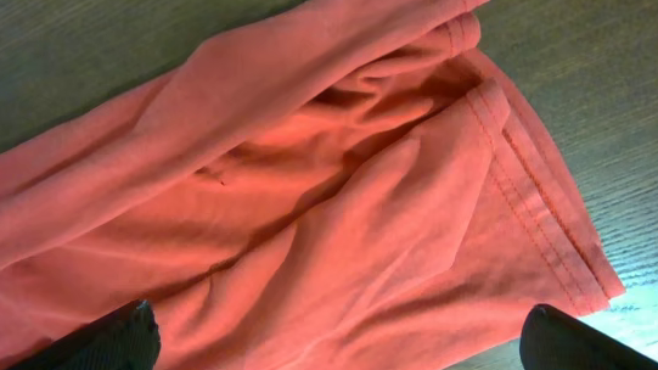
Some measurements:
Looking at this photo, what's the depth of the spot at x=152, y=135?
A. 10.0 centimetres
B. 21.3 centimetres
B
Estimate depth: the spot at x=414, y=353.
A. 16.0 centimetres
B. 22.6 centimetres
B
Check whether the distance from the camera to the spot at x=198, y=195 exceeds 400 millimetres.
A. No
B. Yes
A
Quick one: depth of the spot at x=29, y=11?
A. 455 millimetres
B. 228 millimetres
B
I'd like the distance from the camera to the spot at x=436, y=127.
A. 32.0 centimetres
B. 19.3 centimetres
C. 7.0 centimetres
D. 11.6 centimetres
B
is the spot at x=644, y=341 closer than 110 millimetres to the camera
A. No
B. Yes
A
